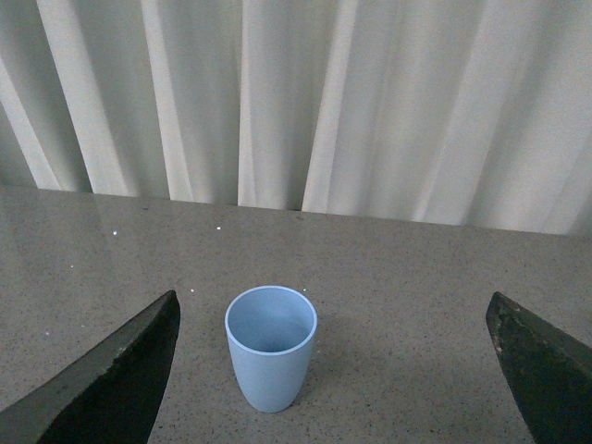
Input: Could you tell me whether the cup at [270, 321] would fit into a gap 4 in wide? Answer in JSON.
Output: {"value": true}
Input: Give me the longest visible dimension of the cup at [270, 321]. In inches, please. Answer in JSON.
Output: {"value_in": 4.6}
